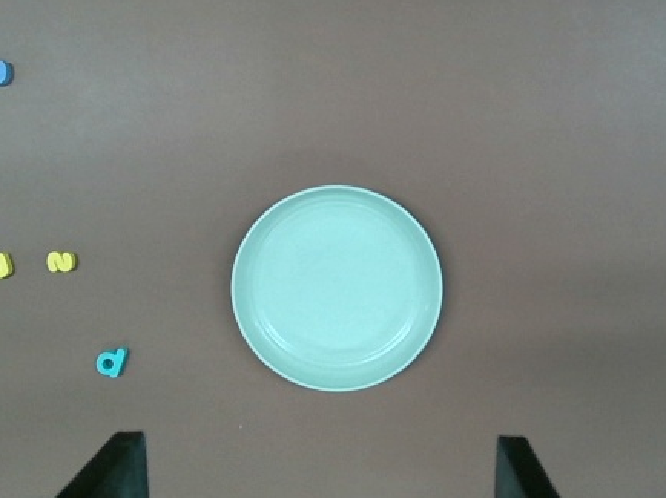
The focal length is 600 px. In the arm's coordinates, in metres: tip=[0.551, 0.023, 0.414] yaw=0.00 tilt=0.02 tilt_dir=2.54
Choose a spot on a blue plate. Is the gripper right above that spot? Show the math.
Blue plate: at (336, 270)
Spot straight below the gripper: (357, 251)
Error right in the picture ≈ -0.021 m
Error up in the picture ≈ -0.018 m
Picture right, in the arm's axes = (cos(yaw), sin(yaw)) = (cos(0.00), sin(0.00)) = (1.000, 0.000)
Picture up, in the arm's axes = (-sin(yaw), cos(yaw)) = (0.000, 1.000)
Move = error right × picture right + error up × picture up = -0.021 × (1.000, 0.000) + (-0.018) × (0.000, 1.000) = (-0.021, -0.018) m
Goal = tip + move = (0.551, 0.023) + (-0.021, -0.018) = (0.530, 0.005) m
Distance to move = √((-0.021)² + (-0.018)²) = 0.028 m
Lined up (within 0.02 m)? 0.028 ≥ 0.02, so no
